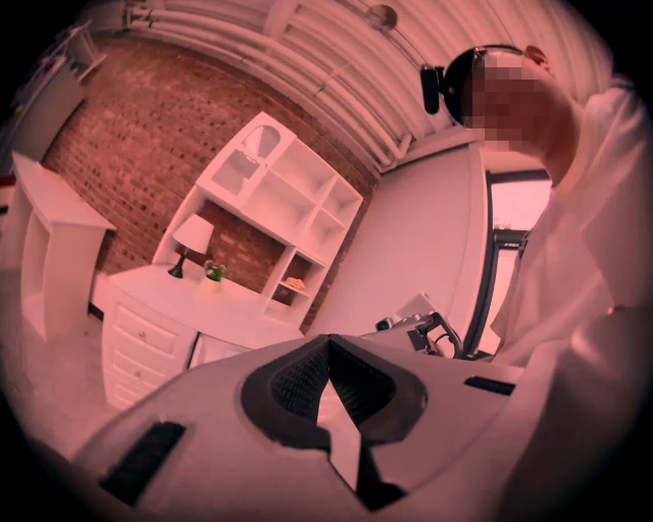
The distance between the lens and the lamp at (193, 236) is 0.70 metres.
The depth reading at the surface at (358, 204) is 1.29 metres.
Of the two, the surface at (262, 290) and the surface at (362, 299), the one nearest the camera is the surface at (362, 299).
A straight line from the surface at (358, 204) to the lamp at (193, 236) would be 1.24 metres long.
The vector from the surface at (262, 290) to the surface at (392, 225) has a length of 1.26 metres.
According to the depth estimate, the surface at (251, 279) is 1.20 metres from the camera.
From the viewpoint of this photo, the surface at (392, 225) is 1.27 metres away.
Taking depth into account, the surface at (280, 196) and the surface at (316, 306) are 0.99 metres apart.
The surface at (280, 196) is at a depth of 1.16 metres.
